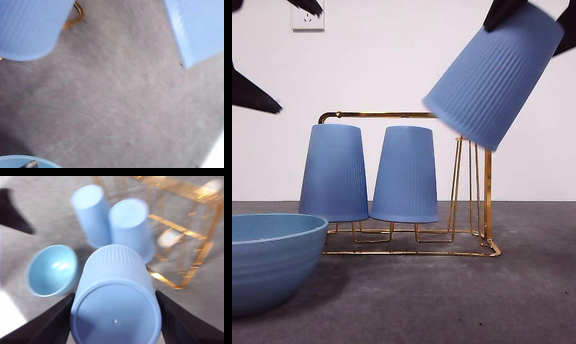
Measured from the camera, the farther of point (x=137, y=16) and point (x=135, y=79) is point (x=137, y=16).
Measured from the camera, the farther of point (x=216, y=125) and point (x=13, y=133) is point (x=216, y=125).
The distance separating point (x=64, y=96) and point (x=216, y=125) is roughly 22.7 centimeters.
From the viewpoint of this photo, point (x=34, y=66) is 35.1 centimeters away.
